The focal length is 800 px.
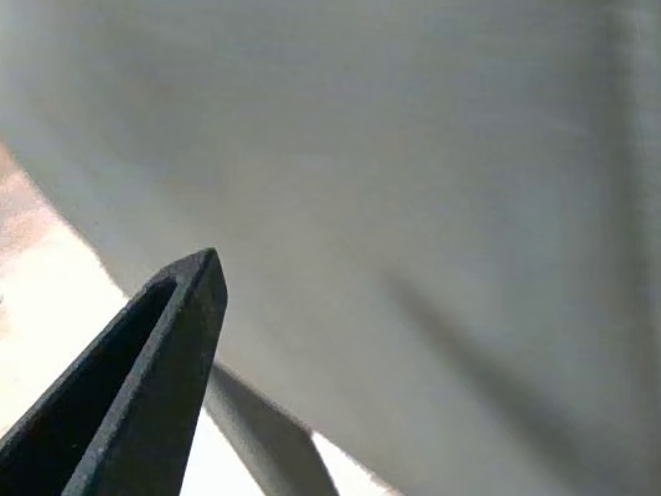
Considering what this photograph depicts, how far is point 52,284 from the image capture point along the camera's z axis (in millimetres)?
1436

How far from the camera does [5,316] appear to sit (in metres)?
1.413

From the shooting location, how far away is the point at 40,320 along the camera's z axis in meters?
1.380

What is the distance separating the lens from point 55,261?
4.856ft
